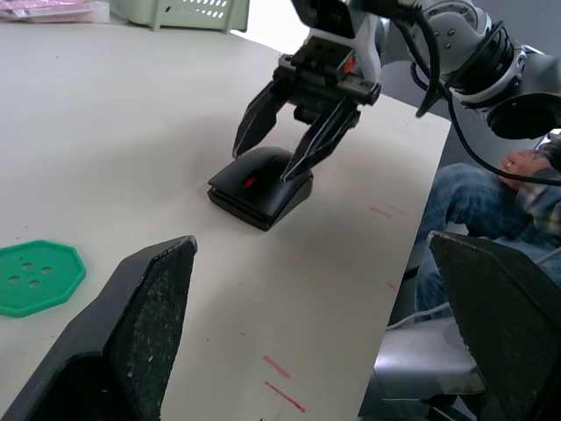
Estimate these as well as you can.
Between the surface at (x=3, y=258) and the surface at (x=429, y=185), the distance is 15.5 inches.
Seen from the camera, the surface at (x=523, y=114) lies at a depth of 12.4 inches.
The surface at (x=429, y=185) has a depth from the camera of 15.9 inches.
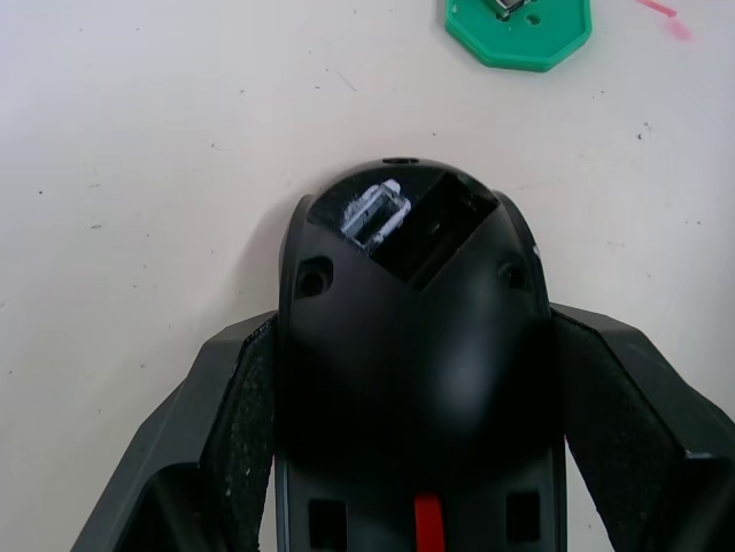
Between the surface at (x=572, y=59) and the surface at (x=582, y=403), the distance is 4.6 inches.
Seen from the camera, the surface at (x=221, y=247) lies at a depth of 4.6 inches.
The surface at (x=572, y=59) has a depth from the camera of 5.7 inches.
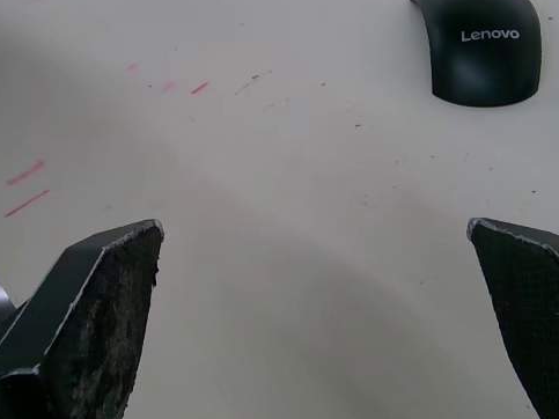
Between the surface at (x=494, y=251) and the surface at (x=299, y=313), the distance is 3.1 inches.
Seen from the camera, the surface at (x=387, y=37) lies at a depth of 9.8 inches.
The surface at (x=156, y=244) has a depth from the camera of 3.8 inches.
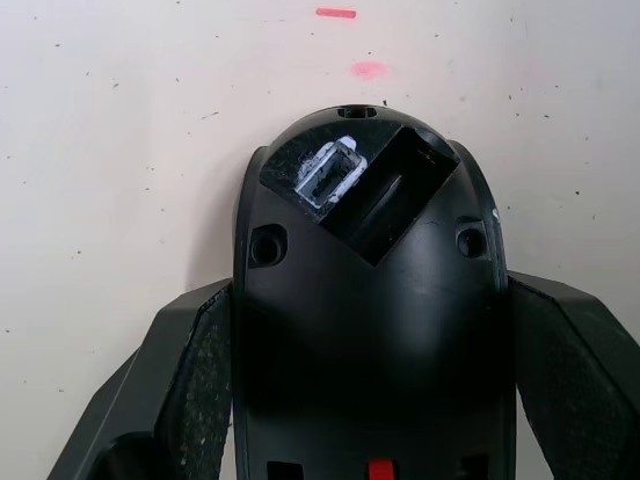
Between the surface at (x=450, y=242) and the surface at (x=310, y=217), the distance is 1.1 inches.
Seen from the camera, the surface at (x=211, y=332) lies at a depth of 3.0 inches.
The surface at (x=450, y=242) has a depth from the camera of 3.4 inches.
